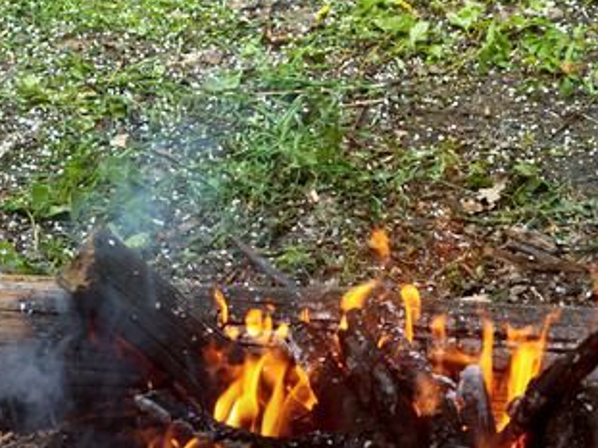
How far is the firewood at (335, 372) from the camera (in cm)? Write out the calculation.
Edge pixels: (301, 322), (349, 433)
Real size ≈ 36.8 cm
Size in pixels = √((349 - 301)² + (433 - 322)²) = 121 px
Focal length ≈ 770 px
Distance = focal length × real size / size in pixels = 770 × 36.8 / 121 = 234.2 cm
